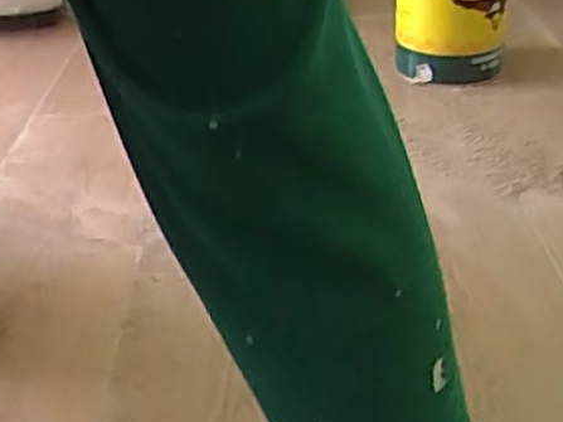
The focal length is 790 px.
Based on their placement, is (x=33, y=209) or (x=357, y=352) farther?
(x=33, y=209)

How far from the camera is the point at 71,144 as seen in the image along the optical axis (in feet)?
3.379

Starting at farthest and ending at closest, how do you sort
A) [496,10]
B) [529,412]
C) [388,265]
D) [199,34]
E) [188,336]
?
[496,10], [188,336], [529,412], [388,265], [199,34]

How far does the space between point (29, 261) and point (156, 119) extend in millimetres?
566

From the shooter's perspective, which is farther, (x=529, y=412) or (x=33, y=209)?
(x=33, y=209)

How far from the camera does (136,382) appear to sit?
636 mm

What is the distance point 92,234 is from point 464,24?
600mm

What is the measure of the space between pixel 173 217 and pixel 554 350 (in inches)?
17.58

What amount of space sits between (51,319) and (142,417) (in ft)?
0.580

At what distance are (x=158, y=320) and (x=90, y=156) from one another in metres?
0.380

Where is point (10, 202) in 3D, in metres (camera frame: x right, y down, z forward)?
(-0.308, -0.010, 0.900)

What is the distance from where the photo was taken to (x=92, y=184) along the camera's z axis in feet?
3.053

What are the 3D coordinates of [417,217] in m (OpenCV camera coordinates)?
(0.056, 0.003, 0.324)

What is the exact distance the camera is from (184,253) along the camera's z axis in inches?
12.64

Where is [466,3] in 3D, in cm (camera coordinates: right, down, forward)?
(25.6, -28.7, 108.5)

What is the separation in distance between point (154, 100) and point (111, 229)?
1.895 feet

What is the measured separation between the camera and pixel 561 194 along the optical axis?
0.877 metres

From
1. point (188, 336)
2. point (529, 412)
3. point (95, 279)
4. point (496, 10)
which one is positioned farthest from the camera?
point (496, 10)

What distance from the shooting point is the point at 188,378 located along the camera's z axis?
628mm

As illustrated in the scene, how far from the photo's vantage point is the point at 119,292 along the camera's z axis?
0.746m

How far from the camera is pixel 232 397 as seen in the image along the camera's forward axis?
0.603 m

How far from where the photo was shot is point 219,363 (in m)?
0.635

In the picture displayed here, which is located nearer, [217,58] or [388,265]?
[217,58]
